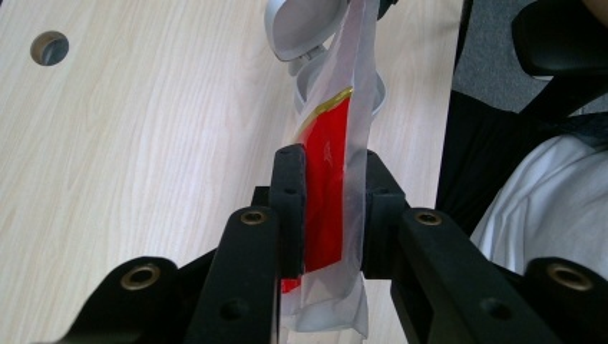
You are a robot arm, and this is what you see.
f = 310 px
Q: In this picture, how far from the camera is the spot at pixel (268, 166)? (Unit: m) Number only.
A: 0.373
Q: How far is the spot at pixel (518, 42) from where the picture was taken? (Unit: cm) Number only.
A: 35.7
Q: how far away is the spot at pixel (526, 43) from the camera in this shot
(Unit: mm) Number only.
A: 347
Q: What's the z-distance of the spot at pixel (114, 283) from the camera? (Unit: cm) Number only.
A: 5.8
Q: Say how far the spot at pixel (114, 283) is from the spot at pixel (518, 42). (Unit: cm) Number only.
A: 44.6
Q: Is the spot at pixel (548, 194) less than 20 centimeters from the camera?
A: no
